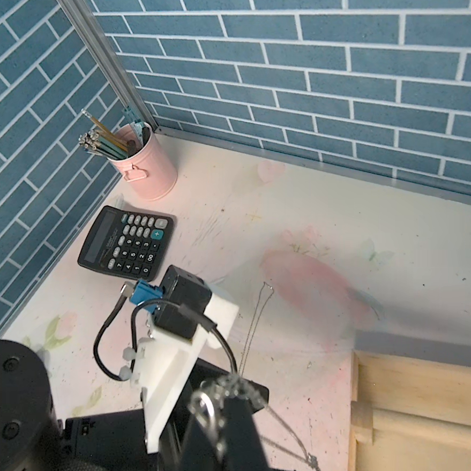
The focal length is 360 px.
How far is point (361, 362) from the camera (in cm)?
42.5
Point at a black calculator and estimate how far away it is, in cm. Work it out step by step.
Pixel: (127, 238)
Edges: (117, 276), (134, 211)
Span in pixels = sqrt((134 - 117)^2 + (276 - 211)^2) = 67 px
True span: about 11.6 cm
Depth = focal length * true span / span in pixels = 360 * 11.6 / 67 = 62.3 cm
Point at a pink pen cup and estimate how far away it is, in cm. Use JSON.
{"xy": [149, 171], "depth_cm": 66.1}
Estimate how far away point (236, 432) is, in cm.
7.4
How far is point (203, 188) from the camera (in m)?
0.693
